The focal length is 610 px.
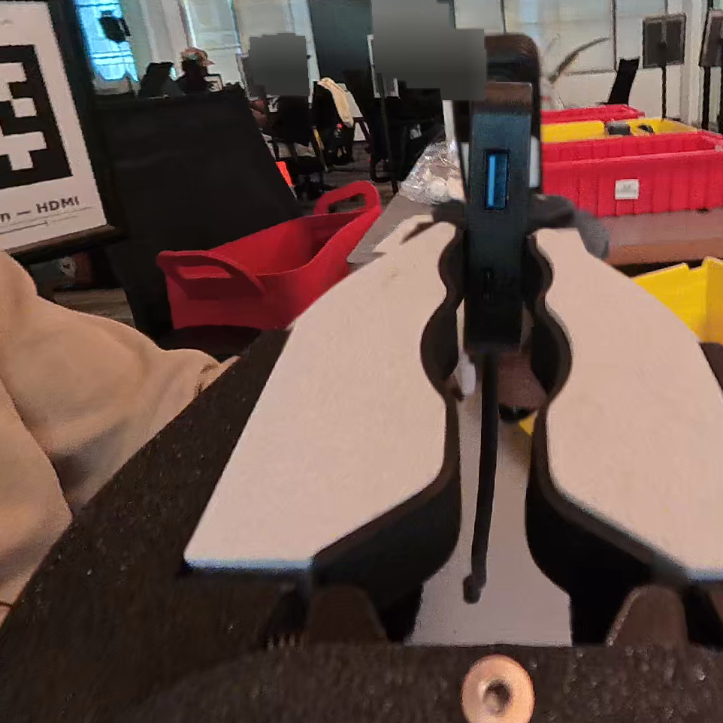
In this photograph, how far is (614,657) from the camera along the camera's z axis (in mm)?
53

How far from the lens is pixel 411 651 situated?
2.24 inches

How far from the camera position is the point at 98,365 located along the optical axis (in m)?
0.49

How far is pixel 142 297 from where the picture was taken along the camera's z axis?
1147mm

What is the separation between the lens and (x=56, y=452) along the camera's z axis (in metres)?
0.47

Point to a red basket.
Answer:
[263, 270]

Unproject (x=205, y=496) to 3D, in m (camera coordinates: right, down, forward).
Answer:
(-0.016, 0.014, 0.078)

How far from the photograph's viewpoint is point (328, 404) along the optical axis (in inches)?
3.42

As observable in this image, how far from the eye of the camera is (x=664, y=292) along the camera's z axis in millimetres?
603

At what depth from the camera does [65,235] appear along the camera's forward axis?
2.737 feet

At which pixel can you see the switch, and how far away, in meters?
(491,176), 0.113 meters
